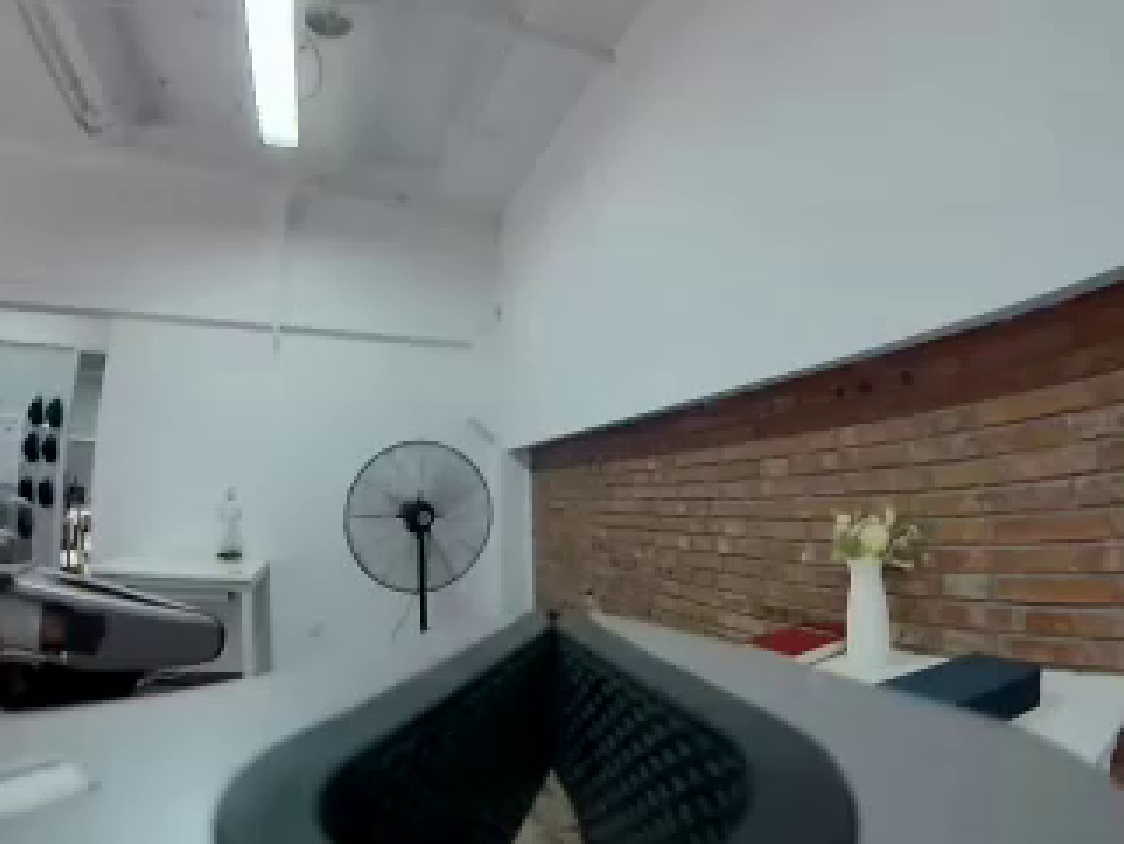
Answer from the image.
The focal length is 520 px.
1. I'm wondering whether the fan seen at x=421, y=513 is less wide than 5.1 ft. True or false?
true
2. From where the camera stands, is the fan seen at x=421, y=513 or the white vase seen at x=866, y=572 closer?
white vase
